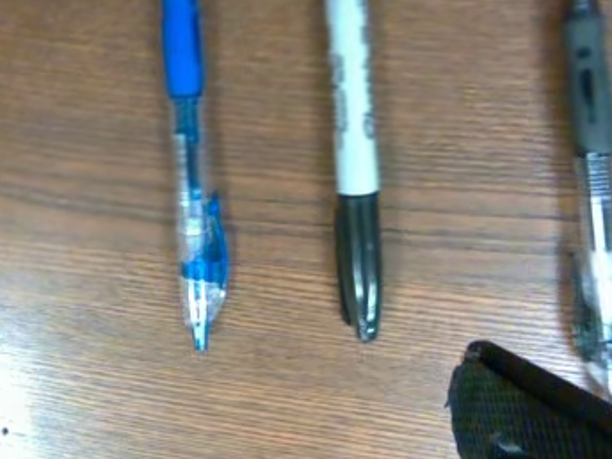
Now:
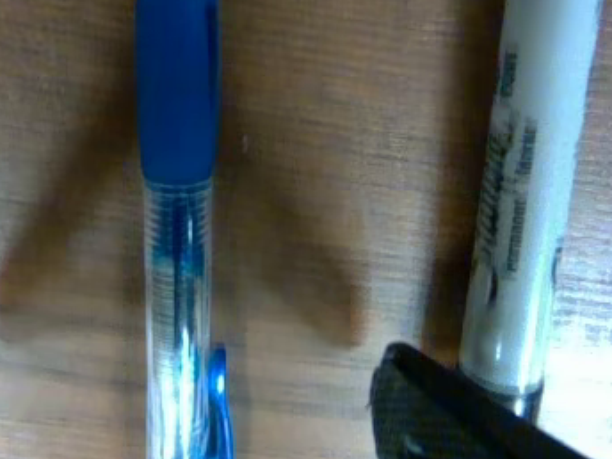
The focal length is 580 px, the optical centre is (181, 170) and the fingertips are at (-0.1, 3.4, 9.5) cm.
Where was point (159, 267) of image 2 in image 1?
[177, 139]
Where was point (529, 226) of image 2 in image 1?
[348, 106]
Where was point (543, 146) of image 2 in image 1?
[347, 67]
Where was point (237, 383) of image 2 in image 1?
[227, 216]
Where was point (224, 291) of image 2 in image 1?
[216, 161]
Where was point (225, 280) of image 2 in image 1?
[216, 154]
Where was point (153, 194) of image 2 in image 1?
[174, 106]
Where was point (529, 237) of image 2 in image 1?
[349, 111]
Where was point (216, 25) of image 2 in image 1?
[198, 25]
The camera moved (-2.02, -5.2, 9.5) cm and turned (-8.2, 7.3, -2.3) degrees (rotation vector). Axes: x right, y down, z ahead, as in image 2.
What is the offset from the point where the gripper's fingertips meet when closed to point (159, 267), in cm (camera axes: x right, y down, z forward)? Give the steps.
Same point in image 1: (177, 139)
Lens distortion: small
With the camera's turn undone = (177, 139) rotated by (8.2, -7.3, 2.3) degrees = (105, 52)
Disparity in y = 52 - 267 = -215 px
Pixels from centre = 52 - 170 = -118 px
Depth = (focal length * move down - pixels from centre * move ahead) / disparity = (580 * (-5.2) - (-118) * 9.5) / (-215) = (-3016 - (-1121)) / (-215) = -1895 / (-215) = 8.8 cm
Right of the camera = (x - centre x) * depth / focal length = (159 - 181) * 8.8 / 580 = -0.3 cm
Down from the camera = (y - centre y) * depth / focal length = (267 - 170) * 8.8 / 580 = 1.5 cm
From the fingertips = (right, down, depth) - fingertips = (-0.3, 1.5, 8.8) - (-0.1, 3.4, 9.5) = (-0.2, -1.9, -0.7) cm
If I closed now, would that point be between the fingertips? no
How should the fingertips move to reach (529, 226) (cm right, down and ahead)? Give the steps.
Same point in image 1: (348, 106)
Lens distortion: small
With the camera's turn undone = (348, 106) rotated by (8.2, -7.3, 2.3) degrees = (278, 28)
Disparity in x = 278 - 529 = -251 px
Pixels from centre = 278 - 181 = 97 px
Depth = (focal length * move right - pixels from centre * move ahead) / disparity = (580 * (-2.02) - 97 * 9.5) / (-251) = (-1171.6 - 921.5) / (-251) = -2093.1 / (-251) = 8.3 cm
Right of the camera = (x - centre x) * depth / focal length = (529 - 181) * 8.3 / 580 = 5.0 cm
Down from the camera = (y - centre y) * depth / focal length = (226 - 170) * 8.3 / 580 = 0.8 cm
From the fingertips = (right, down, depth) - fingertips = (5.0, 0.8, 8.3) - (-0.1, 3.4, 9.5) = (5.1, -2.6, -1.2) cm
If I closed now, would that point be between the fingertips? no
